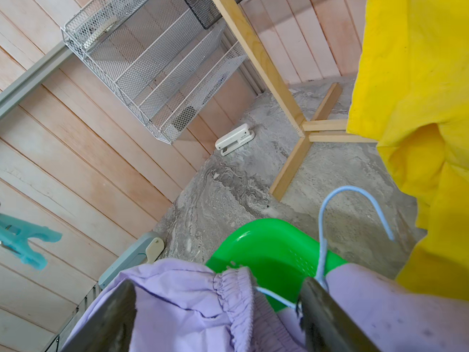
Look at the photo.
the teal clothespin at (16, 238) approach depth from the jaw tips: 5.7 centimetres
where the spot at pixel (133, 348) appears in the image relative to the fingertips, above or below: below
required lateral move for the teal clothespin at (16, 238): left
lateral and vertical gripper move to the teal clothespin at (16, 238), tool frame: left by 13.8 centimetres, then down by 3.0 centimetres
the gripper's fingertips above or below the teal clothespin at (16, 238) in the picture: below
